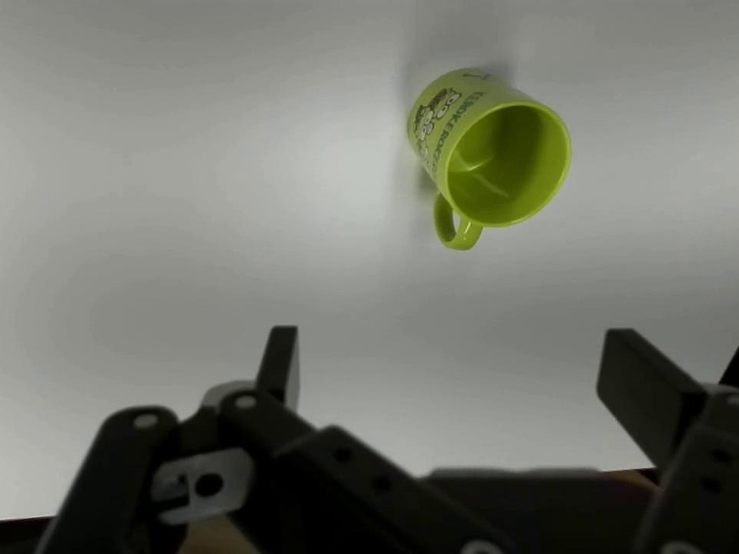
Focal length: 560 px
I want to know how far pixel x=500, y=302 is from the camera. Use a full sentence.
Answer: From where the picture was taken, pixel x=500, y=302 is about 55.8 cm away.
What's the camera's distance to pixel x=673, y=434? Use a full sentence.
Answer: The camera is separated from pixel x=673, y=434 by 13.0 cm.
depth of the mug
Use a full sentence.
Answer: From the viewpoint of this photo, the mug is 35.3 cm away.
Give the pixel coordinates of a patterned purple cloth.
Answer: I don't see a patterned purple cloth.
